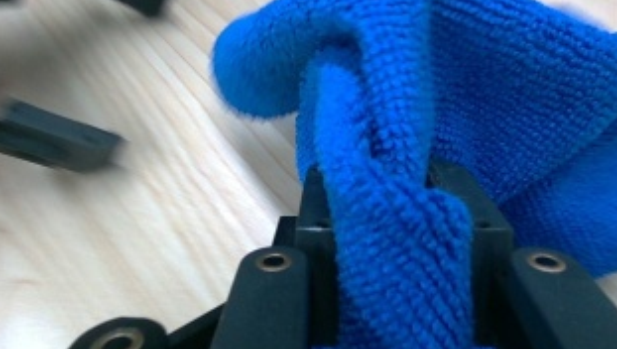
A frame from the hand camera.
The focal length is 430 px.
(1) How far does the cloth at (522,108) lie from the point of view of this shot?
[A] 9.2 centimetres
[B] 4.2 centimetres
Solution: A
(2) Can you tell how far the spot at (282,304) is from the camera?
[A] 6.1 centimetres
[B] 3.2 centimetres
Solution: A
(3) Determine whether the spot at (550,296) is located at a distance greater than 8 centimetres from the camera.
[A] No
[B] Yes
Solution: A
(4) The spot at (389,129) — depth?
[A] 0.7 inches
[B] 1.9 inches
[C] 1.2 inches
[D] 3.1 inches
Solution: D
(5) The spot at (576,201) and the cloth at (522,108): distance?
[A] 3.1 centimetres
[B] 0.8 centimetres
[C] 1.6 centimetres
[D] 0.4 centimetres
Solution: A
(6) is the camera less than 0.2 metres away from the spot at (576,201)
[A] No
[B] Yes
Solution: B
